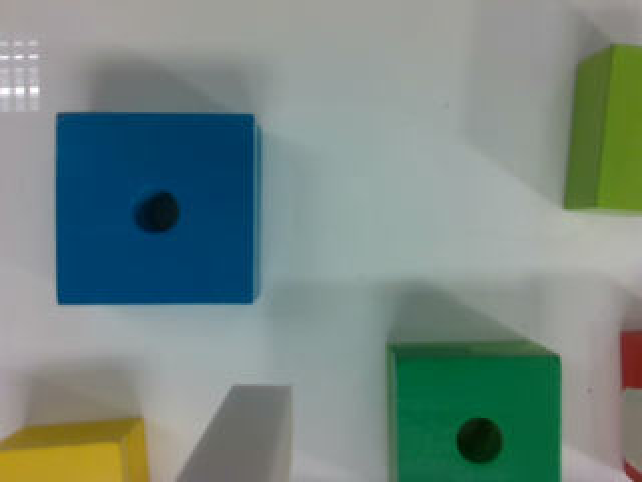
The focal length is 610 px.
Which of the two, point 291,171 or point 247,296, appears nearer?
point 247,296

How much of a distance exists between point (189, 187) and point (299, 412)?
0.103m

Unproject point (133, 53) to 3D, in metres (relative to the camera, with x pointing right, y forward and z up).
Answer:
(-0.076, 0.248, 0.075)

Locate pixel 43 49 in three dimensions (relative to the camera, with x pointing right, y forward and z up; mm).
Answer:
(-111, 247, 76)

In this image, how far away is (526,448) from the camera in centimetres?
22.4

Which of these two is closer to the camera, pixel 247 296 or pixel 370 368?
pixel 247 296

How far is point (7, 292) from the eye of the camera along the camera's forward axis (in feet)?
0.823

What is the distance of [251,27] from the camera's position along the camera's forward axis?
248 mm

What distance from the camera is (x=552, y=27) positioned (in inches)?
9.81

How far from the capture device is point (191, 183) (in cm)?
22.1

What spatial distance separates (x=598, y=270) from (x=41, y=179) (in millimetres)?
229

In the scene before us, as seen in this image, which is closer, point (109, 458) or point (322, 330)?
point (109, 458)

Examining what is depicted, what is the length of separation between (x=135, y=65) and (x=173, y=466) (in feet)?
0.536

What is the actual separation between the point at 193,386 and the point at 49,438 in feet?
0.183

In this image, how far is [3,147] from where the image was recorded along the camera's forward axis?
0.248 m

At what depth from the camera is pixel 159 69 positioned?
0.248 m

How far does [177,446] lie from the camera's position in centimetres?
25.4

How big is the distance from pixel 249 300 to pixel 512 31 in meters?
0.150

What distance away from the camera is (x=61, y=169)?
0.722 ft

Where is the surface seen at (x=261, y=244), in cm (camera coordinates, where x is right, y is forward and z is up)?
(-2.5, 25.1, -0.2)

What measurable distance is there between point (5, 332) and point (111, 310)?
0.143 feet
